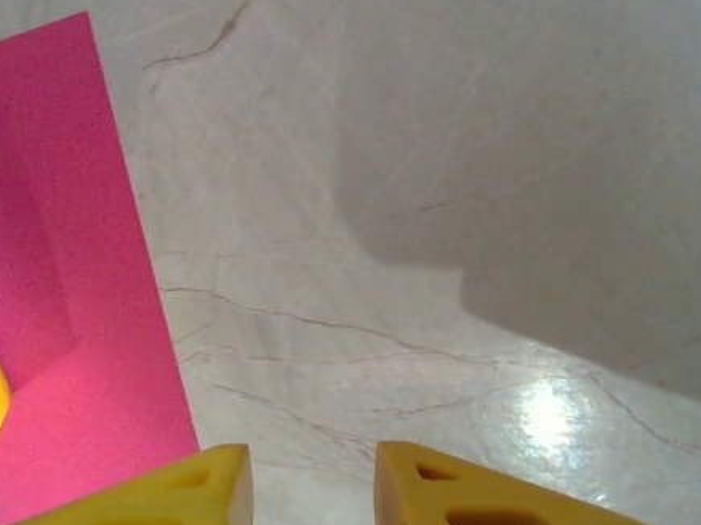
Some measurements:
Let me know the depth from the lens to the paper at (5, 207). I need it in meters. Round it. 0.16 m.
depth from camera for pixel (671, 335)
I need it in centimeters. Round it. 10 cm.
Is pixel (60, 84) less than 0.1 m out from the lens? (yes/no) No.
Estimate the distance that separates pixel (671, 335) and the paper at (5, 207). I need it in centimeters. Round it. 15 cm.
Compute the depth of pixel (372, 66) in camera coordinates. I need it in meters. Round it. 0.11 m.
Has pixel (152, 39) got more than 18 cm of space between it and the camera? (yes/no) No.
